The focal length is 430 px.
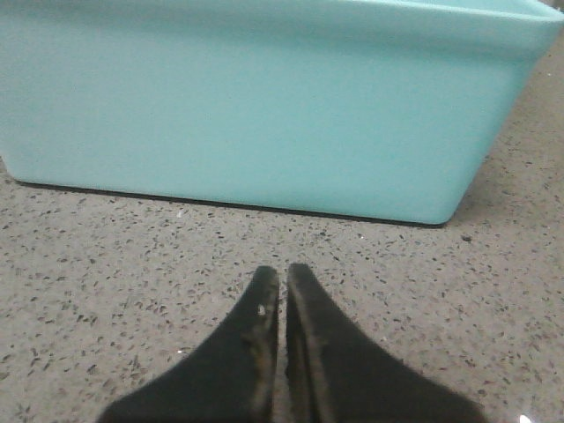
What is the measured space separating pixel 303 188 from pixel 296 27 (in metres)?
0.076

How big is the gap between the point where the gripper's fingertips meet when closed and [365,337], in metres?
0.041

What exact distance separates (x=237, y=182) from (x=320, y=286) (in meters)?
0.115

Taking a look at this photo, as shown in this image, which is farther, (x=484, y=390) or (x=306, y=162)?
(x=306, y=162)

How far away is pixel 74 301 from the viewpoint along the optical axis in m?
0.167

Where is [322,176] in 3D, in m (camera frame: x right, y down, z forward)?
(0.019, -0.008, 0.202)

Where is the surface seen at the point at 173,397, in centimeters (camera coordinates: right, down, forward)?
(-1.3, 2.5, 5.3)

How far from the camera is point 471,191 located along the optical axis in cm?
25.5

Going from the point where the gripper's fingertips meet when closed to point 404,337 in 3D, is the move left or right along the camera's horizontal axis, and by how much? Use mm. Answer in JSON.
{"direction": "right", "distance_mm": 48}

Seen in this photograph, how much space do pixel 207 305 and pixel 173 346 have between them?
0.021m

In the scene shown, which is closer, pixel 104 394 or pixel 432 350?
pixel 104 394

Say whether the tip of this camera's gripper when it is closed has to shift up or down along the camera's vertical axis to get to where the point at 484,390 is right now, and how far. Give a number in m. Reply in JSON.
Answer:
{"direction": "down", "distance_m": 0.037}

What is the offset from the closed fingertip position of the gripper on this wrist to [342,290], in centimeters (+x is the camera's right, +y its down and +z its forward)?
(2.6, 0.8, 6.9)

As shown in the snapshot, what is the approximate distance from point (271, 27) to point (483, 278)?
143 millimetres

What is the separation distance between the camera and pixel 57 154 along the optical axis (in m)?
0.200

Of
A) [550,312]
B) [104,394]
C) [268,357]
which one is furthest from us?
[550,312]

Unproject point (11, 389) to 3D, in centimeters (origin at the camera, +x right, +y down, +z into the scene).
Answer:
(-8.6, 6.2, 13.9)

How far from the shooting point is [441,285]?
0.193 m

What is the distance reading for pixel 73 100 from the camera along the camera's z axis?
181 millimetres

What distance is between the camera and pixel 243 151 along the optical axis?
0.638ft

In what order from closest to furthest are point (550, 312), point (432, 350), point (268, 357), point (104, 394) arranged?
point (268, 357) → point (104, 394) → point (432, 350) → point (550, 312)

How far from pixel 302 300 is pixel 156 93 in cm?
12.0

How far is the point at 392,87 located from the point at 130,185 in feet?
0.425

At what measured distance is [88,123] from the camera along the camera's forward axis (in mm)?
188

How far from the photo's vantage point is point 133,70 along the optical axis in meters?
0.171

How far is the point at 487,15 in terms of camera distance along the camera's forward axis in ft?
0.498

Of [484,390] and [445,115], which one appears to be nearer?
[484,390]
